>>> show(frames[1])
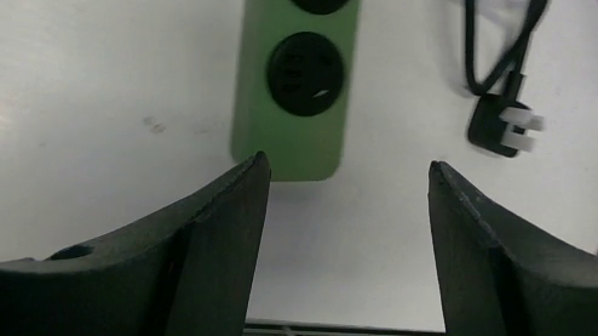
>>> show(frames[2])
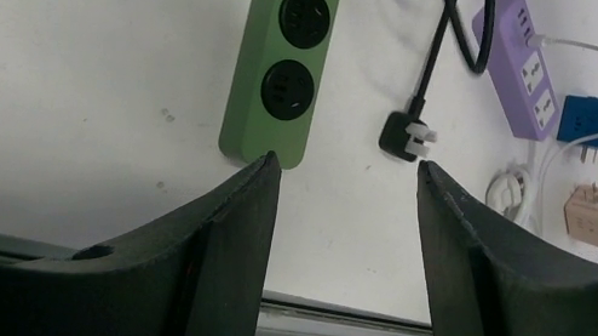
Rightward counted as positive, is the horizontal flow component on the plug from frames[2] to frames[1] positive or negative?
Positive
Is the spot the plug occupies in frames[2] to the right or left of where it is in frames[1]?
Left
